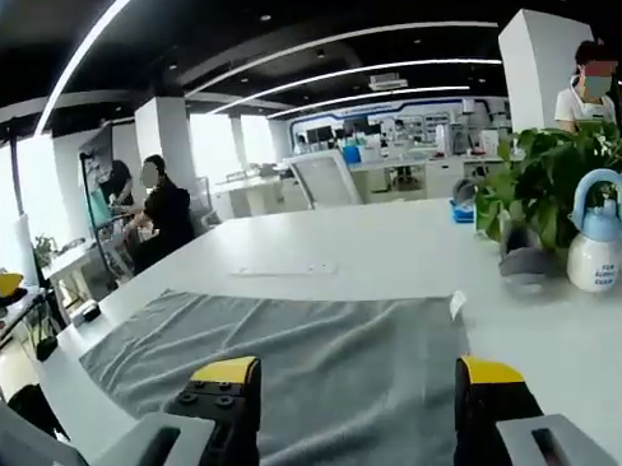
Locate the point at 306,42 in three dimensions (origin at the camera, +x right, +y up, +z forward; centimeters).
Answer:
(-18.1, 296.4, 345.3)

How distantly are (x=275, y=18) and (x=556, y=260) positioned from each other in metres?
3.778

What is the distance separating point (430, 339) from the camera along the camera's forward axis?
319 mm

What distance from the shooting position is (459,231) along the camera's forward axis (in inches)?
25.80

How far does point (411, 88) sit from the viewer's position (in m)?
5.571

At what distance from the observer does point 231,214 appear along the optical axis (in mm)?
3561

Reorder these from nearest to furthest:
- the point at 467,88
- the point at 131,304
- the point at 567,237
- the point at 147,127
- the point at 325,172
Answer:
the point at 567,237 < the point at 131,304 < the point at 325,172 < the point at 147,127 < the point at 467,88

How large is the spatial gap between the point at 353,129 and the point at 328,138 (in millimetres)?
629

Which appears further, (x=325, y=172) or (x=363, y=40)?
(x=363, y=40)

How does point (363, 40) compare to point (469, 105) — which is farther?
point (469, 105)

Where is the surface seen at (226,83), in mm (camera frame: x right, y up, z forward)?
(-1814, 3016, 4702)

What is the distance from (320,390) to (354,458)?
104mm

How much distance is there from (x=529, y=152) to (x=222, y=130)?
6.611 metres

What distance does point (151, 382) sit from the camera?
1.044 ft

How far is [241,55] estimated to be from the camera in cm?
351.1

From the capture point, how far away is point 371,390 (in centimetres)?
26.6

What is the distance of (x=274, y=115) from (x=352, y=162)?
4.084 metres

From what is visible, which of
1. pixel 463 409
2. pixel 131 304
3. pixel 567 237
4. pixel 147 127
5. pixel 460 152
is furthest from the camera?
pixel 147 127

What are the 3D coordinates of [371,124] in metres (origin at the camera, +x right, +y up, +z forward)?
(1.365, 2.595, 5.907)

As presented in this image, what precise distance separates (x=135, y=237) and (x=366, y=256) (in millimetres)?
2563

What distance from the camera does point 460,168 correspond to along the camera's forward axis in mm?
2338

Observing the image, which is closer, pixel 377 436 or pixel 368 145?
pixel 377 436

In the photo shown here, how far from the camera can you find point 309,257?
0.689 m
